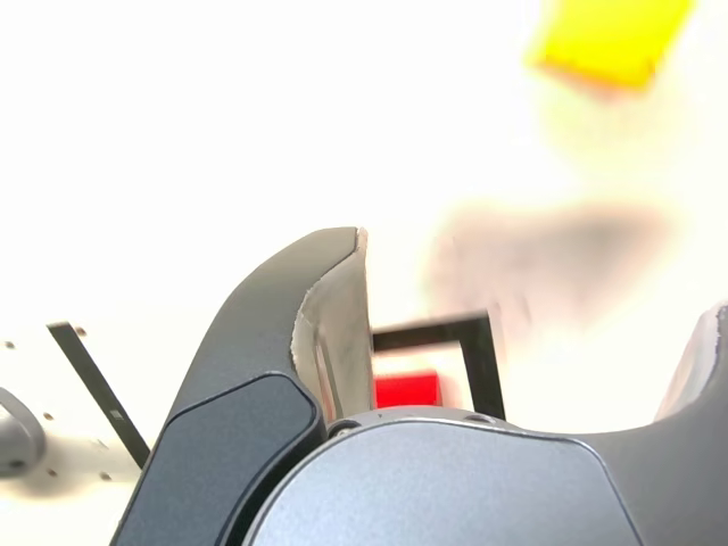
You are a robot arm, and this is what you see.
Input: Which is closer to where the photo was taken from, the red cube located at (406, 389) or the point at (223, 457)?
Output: the point at (223, 457)
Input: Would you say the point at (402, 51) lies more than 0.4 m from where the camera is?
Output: no
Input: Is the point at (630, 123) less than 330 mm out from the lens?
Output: yes
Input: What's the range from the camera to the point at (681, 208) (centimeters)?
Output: 20.6 cm
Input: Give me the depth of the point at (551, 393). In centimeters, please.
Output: 26.3 cm
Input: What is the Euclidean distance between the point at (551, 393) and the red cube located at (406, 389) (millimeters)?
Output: 86 mm
